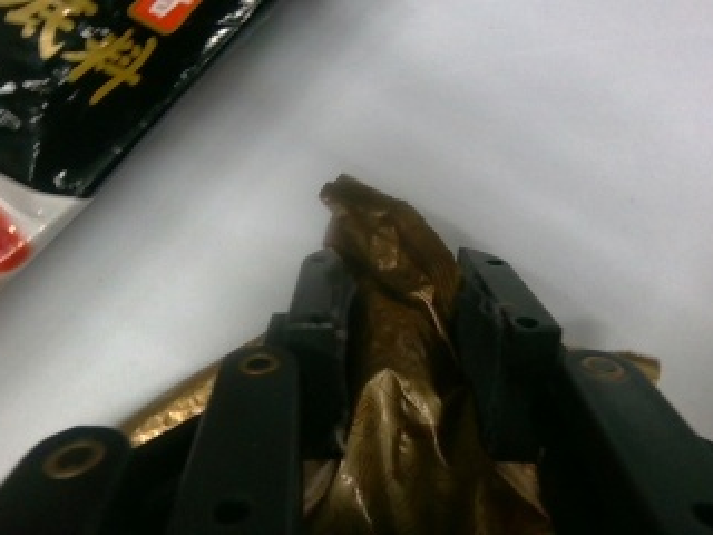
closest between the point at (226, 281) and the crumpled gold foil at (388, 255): the crumpled gold foil at (388, 255)
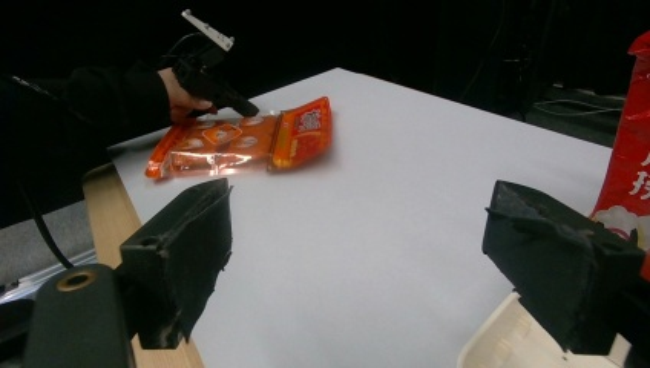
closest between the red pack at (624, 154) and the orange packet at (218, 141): the red pack
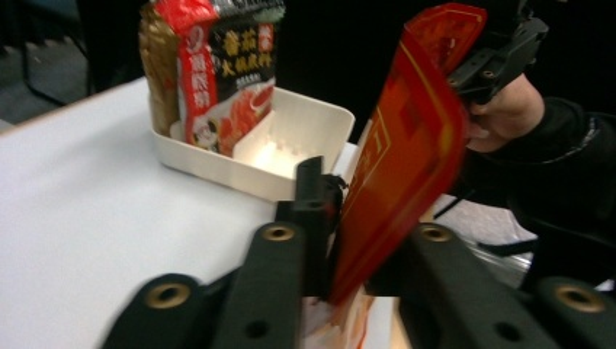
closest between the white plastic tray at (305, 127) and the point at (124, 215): the point at (124, 215)
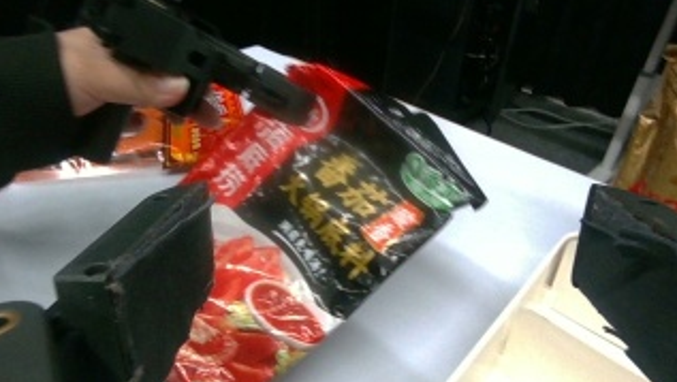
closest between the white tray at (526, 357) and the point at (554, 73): the white tray at (526, 357)
